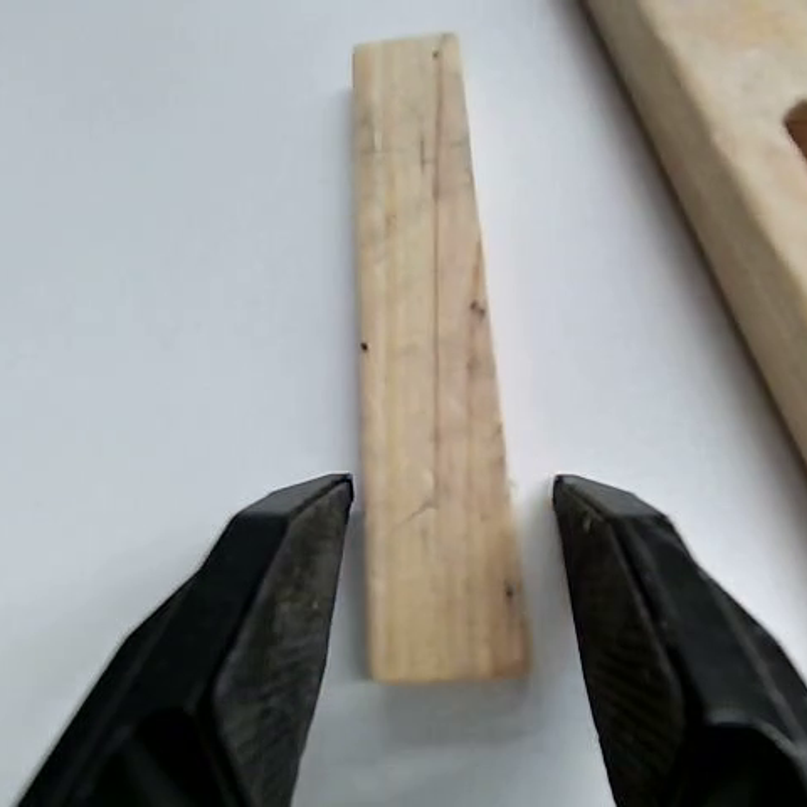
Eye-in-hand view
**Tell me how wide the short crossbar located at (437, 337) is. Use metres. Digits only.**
0.03

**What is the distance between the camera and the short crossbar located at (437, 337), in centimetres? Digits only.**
10

